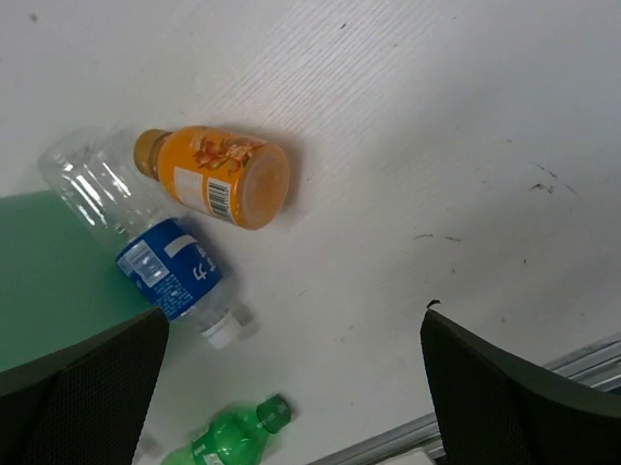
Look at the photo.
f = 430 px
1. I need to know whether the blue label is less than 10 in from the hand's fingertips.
Yes.
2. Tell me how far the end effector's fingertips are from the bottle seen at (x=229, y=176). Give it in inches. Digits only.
6.0
